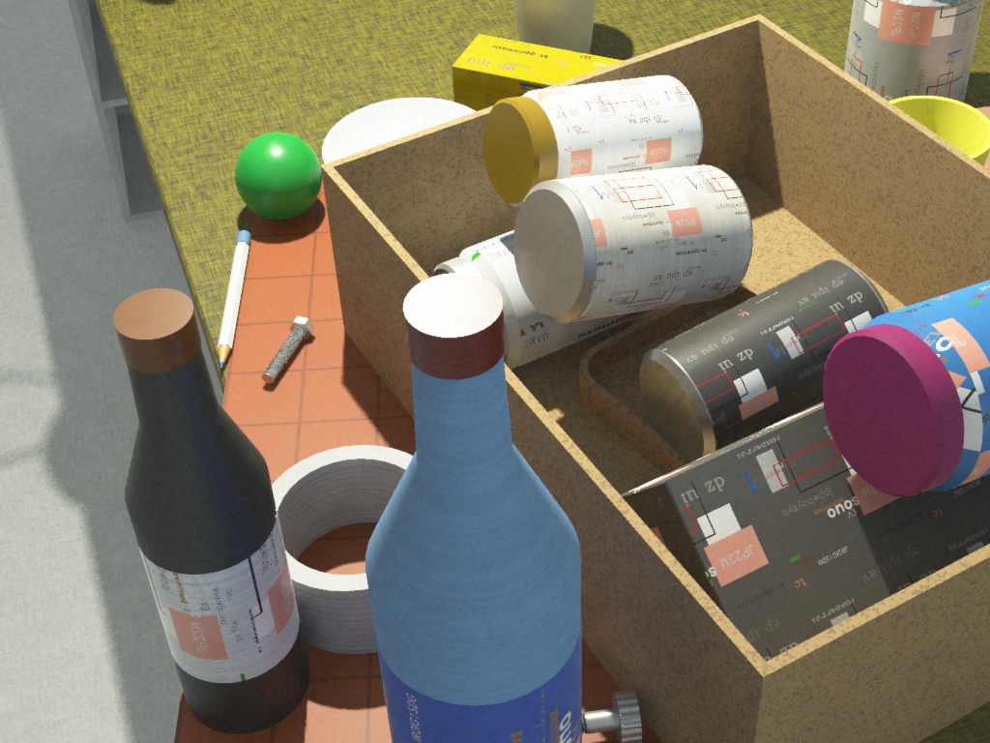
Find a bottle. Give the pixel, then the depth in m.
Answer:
[207,528], 0.602 m

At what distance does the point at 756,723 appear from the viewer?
1.913 feet

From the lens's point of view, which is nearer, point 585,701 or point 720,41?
point 585,701

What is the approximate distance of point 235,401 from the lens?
0.862 m

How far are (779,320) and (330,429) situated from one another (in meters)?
0.259

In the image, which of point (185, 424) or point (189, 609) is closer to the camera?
point (185, 424)

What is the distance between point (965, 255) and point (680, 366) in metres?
0.200

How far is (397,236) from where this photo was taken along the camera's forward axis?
0.876 meters

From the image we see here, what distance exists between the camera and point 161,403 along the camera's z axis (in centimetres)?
57.2

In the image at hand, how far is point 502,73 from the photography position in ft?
3.419

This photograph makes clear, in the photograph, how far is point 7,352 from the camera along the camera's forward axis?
7.138ft

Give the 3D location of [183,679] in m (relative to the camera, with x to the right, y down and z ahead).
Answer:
(-0.143, 0.141, 0.684)

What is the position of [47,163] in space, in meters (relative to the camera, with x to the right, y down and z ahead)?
(-0.758, -0.352, 2.533)

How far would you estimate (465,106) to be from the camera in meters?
1.035

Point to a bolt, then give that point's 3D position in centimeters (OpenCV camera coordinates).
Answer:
(288, 347), at (-12.2, -1.4, 88.1)

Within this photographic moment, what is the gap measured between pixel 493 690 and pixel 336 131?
585 mm

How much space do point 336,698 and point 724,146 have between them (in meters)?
0.460

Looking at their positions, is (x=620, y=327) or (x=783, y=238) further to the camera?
(x=783, y=238)

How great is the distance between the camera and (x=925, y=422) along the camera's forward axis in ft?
1.999
